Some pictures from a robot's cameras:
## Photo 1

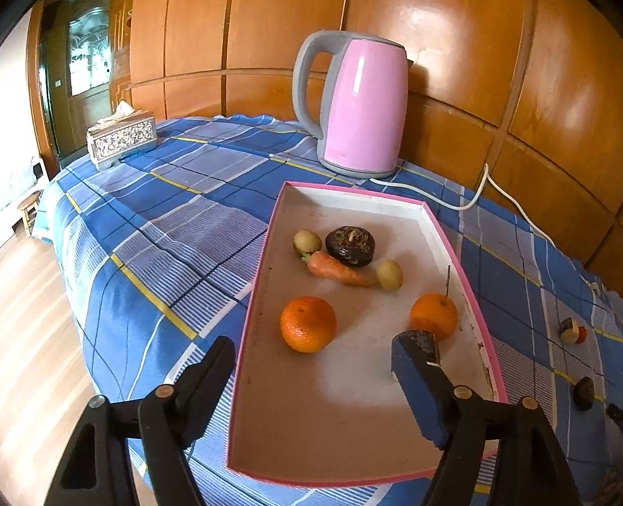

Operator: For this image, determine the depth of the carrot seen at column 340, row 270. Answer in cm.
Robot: 21.7 centimeters
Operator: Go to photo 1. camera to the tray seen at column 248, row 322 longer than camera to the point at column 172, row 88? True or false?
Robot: false
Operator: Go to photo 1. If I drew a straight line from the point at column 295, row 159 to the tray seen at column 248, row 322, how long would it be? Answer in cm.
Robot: 34.8 centimeters
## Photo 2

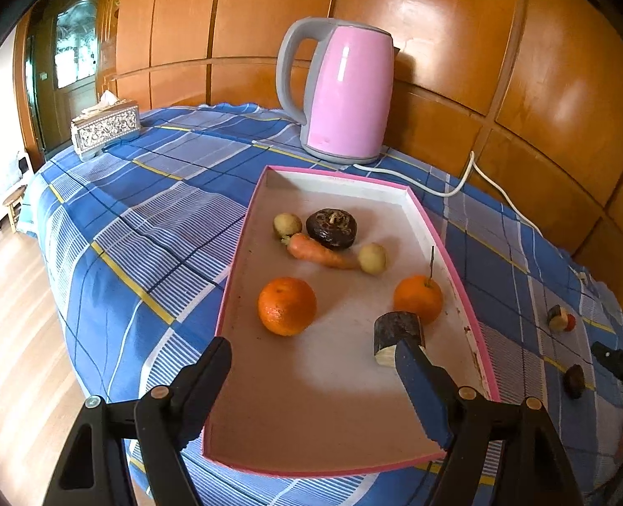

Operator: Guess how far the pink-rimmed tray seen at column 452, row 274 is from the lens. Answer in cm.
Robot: 20.2 centimeters
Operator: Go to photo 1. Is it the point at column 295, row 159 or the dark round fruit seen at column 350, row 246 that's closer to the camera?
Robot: the dark round fruit seen at column 350, row 246
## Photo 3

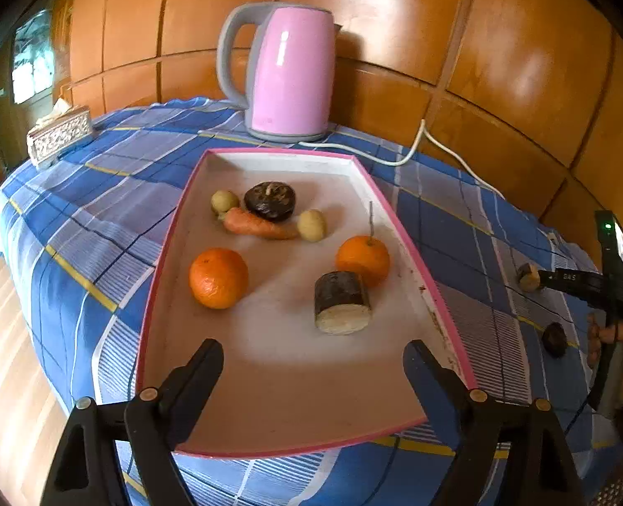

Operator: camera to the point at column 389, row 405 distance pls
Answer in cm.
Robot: 12.7 centimeters
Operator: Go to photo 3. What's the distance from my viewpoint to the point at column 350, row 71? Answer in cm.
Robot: 42.8 centimeters
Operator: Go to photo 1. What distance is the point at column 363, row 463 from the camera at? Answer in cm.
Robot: 11.4 centimeters
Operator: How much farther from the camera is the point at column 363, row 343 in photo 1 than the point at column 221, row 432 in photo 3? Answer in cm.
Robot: 7.8 centimeters
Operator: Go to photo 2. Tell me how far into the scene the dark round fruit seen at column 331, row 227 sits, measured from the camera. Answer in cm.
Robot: 22.7 centimeters
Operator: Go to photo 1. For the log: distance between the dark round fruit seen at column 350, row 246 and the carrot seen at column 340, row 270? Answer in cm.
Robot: 2.7 centimeters
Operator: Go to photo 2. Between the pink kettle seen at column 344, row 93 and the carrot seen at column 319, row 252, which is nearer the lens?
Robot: the carrot
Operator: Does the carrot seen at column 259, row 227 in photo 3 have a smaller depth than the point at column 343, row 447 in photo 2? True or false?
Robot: false
